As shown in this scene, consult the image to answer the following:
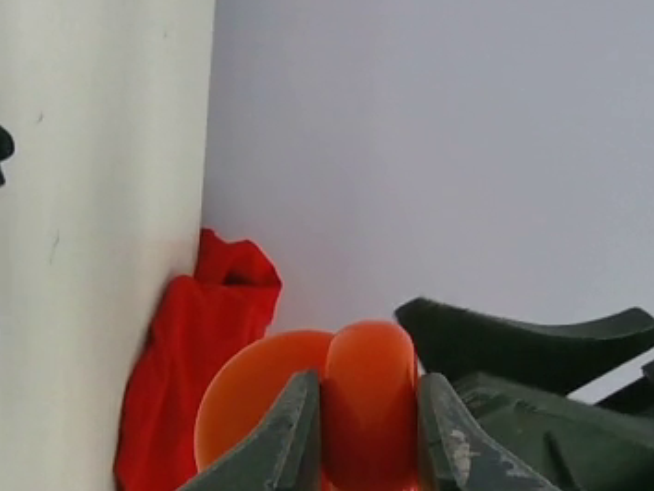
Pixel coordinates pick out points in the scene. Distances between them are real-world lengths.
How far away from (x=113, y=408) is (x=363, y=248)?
14.75 inches

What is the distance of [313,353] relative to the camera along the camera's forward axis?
16.6 centimetres

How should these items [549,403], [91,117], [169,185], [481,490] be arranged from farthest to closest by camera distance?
[169,185] > [91,117] > [549,403] > [481,490]

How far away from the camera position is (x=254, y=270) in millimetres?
690

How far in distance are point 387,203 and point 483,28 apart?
0.211m

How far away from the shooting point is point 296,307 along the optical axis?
765 mm

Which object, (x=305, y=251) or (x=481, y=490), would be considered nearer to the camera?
(x=481, y=490)

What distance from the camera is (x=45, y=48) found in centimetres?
31.5

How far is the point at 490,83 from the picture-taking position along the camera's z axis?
0.765m

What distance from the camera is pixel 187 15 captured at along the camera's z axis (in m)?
0.590

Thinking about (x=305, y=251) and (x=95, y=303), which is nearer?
(x=95, y=303)

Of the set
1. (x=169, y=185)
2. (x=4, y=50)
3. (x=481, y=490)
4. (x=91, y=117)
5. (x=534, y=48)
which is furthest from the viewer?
(x=534, y=48)

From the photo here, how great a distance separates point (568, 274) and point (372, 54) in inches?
12.32

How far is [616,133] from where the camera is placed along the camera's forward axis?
76.3 centimetres

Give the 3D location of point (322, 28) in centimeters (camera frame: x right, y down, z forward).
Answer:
(-0.4, -22.5, 76.8)

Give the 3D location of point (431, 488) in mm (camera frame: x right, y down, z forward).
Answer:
(15, 36, 104)

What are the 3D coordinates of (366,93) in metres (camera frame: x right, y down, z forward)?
(0.043, -0.159, 0.767)

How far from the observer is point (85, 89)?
0.367m

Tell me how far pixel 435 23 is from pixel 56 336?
1.833ft

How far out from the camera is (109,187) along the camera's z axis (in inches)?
16.25

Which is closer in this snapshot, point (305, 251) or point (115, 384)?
point (115, 384)

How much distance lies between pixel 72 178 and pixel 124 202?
3.50 inches

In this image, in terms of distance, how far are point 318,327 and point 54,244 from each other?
0.451 metres
